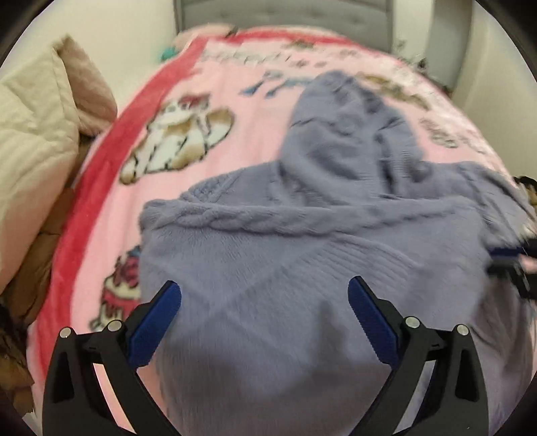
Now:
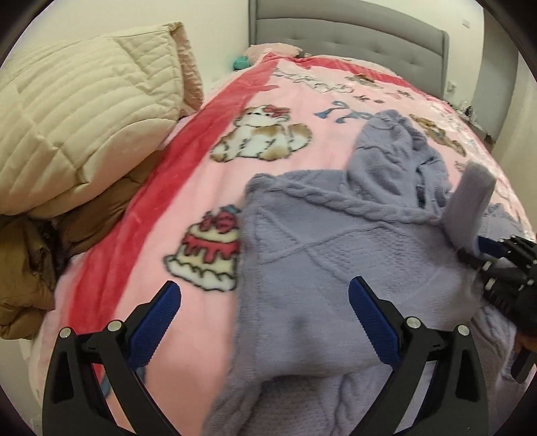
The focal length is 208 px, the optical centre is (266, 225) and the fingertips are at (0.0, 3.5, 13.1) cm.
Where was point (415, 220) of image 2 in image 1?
[384, 220]
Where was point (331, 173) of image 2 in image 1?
[256, 170]
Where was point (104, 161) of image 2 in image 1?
[4, 234]
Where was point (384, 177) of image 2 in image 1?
[332, 159]
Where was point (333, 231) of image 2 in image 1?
[261, 271]
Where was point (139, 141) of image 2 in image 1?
[34, 195]
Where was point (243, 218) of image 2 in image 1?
[140, 271]
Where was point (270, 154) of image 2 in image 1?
[181, 160]
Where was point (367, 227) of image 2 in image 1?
[314, 248]
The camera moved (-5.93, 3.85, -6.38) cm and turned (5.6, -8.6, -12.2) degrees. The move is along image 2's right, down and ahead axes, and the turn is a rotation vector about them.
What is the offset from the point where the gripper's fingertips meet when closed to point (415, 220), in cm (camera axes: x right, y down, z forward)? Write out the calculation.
In image 1: (384, 220)
Lens distortion: noticeable, but triangulation still works here
Corrected for the turn = (384, 220) rotated by (-5.6, 8.6, 12.2) degrees = (426, 272)
Parallax in y = 272 - 220 = 52 px
Pixels from centre = 272 - 225 = 47 px
Depth = (focal length · move down - pixels from centre · move ahead) / parallax = (208 · 3.85 - 47 · (-6.38)) / 52 = (800.8 - (-299.86)) / 52 = 1100.66 / 52 = 21.2 cm
Right of the camera ≈ 18.6 cm
Down from the camera ≈ -0.7 cm
From the fingertips = (right, down, depth) - fingertips = (18.6, -0.7, 21.2) - (0.0, 3.5, 13.1) = (18.6, -4.2, 8.1) cm
If I closed now, would that point be between the fingertips? no
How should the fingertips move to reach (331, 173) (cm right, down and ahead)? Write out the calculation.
In image 1: (256, 170)
Lens distortion: too large to triangulate
Depth ≈ 27.1 cm
Right of the camera ≈ 8.9 cm
Down from the camera ≈ -7.2 cm
From the fingertips = (right, down, depth) - fingertips = (8.9, -7.2, 27.1) - (0.0, 3.5, 13.1) = (8.9, -10.7, 14.0) cm
If I closed now, would that point be between the fingertips? no
